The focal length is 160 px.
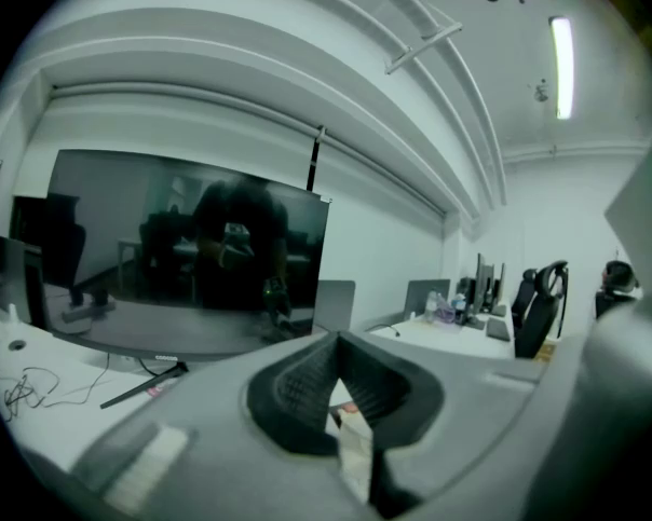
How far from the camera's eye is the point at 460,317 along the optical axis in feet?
2.673

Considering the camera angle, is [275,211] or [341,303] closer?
[275,211]

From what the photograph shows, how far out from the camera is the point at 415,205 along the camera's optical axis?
3.445ft

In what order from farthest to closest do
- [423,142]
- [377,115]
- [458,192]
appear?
[458,192] > [423,142] > [377,115]

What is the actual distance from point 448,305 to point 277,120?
1.340 m

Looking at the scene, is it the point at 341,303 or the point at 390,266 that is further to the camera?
the point at 390,266

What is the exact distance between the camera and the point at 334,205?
0.704 metres

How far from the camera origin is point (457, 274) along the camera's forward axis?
4.156 ft

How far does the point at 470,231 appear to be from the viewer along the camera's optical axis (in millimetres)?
1492

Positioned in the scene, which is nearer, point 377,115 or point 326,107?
point 326,107

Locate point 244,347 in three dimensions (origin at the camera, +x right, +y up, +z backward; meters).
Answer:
(-0.152, -0.165, -0.269)

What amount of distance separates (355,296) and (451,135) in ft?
4.783

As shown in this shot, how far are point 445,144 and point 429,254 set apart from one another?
861 millimetres

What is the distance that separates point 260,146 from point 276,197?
436mm

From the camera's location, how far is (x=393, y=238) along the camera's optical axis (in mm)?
939

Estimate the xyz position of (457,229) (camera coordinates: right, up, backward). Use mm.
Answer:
(1217, 279, -1246)

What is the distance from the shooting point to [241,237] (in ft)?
0.779

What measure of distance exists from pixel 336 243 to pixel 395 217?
0.475 m

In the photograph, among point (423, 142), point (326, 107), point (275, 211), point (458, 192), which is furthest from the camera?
point (458, 192)

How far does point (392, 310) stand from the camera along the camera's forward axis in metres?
1.014

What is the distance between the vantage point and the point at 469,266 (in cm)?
154.2

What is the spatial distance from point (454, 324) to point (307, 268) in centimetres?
95.3

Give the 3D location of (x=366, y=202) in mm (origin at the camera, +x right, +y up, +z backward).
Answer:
(211, 304, -801)
